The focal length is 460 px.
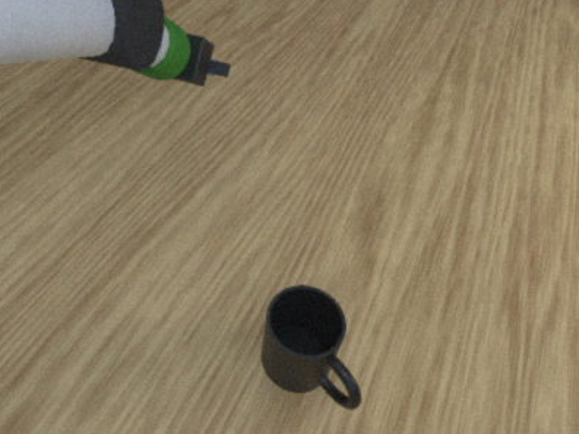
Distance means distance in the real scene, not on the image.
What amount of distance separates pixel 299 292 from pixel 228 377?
104 mm

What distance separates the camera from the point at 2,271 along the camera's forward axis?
463mm

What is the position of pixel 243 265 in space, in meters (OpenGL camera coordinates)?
(-0.052, -0.053, -0.505)

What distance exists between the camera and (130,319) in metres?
0.449

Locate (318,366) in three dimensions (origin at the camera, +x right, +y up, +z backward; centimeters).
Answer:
(2.1, -12.0, -38.2)

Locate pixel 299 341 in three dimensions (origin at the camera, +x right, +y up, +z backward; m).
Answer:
(0.007, -0.120, -0.453)

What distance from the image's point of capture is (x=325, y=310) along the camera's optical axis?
0.420m

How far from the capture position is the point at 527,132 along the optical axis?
0.701m

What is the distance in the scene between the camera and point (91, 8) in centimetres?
30.7

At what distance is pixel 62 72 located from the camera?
69.9 centimetres

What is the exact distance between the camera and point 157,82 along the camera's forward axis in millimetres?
703

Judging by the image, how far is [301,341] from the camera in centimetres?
45.4

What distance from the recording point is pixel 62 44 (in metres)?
0.285

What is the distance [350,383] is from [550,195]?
1.330 ft
